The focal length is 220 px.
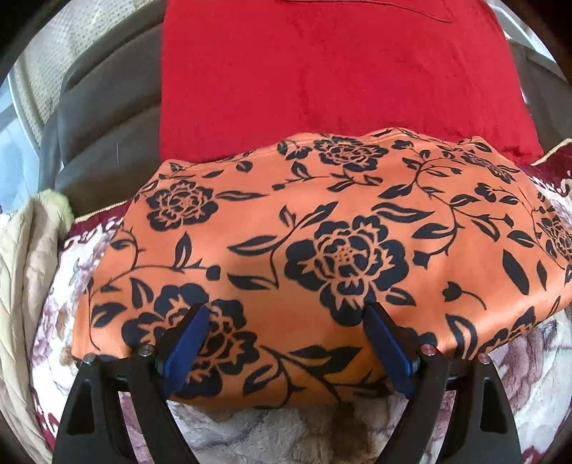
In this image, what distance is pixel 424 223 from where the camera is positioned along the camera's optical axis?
123 millimetres

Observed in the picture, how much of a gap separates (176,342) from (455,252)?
15.1 cm

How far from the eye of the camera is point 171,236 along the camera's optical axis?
149 millimetres

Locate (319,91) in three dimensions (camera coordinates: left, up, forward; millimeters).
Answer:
(-49, 229, 266)

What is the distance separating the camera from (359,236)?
13.2 cm

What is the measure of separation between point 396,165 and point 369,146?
4.8 centimetres

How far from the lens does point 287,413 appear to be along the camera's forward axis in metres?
0.096

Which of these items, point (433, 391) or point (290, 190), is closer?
point (433, 391)

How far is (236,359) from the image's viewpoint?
3.66 inches

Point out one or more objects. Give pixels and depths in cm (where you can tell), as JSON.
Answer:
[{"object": "cream quilted jacket", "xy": [25, 271]}, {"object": "floral plush blanket", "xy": [72, 257]}, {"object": "red cushion", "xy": [340, 79], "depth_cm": 25.6}, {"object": "orange floral garment", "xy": [322, 250], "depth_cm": 13.1}]

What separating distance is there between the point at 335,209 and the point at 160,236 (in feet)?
0.434

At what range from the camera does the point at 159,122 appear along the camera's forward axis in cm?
27.4

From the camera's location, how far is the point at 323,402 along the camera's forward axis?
0.083 meters

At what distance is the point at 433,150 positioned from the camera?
0.606 ft

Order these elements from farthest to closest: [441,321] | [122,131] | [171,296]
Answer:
[122,131], [171,296], [441,321]

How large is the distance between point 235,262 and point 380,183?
12.6 centimetres

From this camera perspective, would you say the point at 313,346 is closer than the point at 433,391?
No

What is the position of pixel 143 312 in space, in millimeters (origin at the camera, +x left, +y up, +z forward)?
(82, -39, 102)
